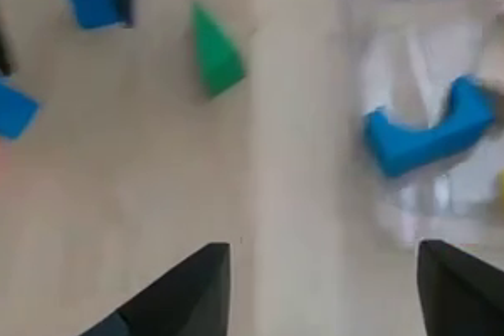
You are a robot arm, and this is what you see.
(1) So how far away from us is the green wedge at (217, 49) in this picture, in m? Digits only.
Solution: 0.329
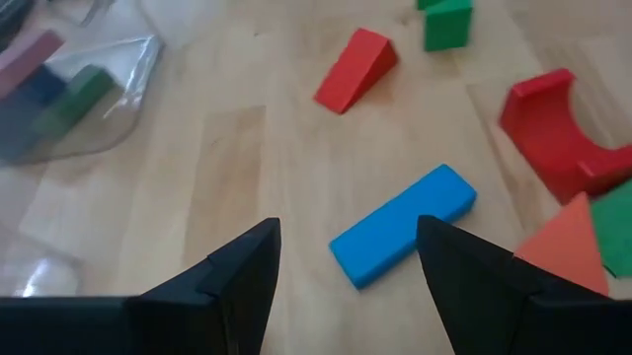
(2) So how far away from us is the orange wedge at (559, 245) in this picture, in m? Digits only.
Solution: 0.124
